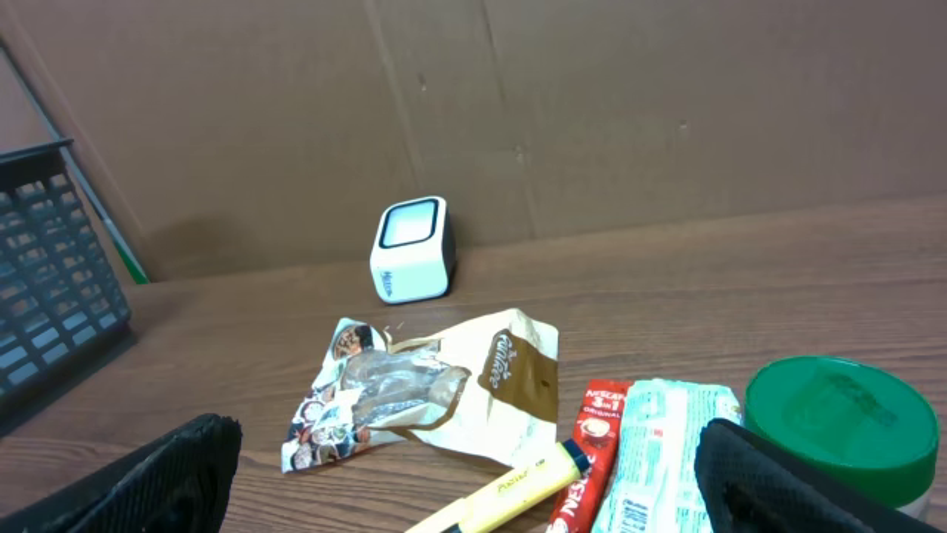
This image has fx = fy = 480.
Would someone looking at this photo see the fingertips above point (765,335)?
no

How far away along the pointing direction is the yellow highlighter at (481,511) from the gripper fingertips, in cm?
11.7

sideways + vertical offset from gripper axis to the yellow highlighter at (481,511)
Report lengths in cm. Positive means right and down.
0.6, 16.9

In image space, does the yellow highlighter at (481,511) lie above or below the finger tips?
below

